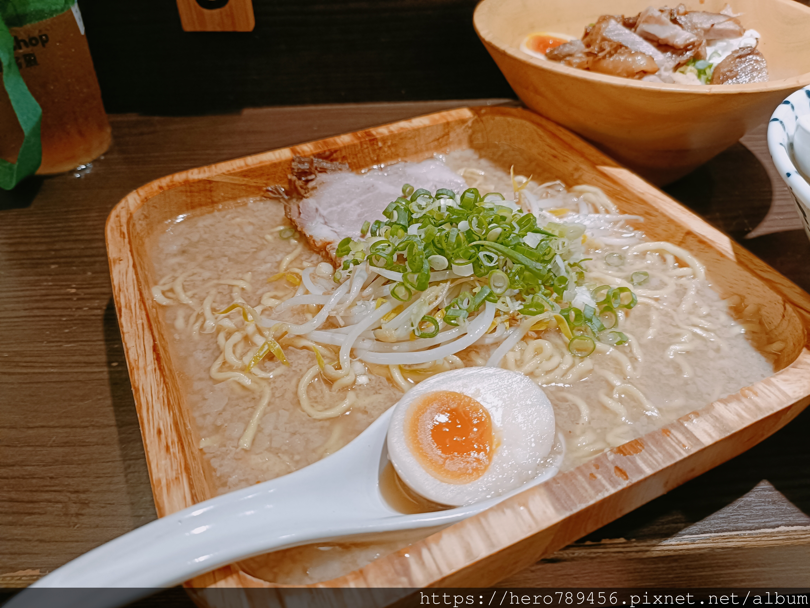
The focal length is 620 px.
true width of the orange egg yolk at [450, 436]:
1.1 inches
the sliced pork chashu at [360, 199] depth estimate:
10.7 inches
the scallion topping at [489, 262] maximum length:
4.2 inches
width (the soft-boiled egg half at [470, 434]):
1.5 inches
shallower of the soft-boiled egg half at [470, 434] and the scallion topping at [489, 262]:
the soft-boiled egg half
